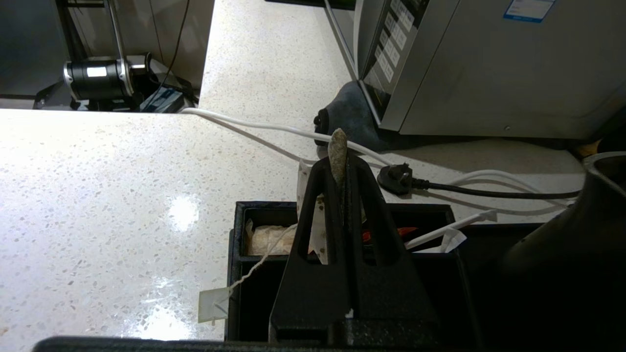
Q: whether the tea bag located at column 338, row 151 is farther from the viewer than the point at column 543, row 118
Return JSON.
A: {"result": false}
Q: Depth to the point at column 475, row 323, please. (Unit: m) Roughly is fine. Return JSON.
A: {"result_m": 0.20}
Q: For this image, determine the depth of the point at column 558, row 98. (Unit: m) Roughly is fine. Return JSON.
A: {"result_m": 0.38}
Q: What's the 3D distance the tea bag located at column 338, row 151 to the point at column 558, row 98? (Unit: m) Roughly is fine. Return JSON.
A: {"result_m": 0.40}
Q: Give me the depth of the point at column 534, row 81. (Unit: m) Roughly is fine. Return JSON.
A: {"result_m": 0.36}
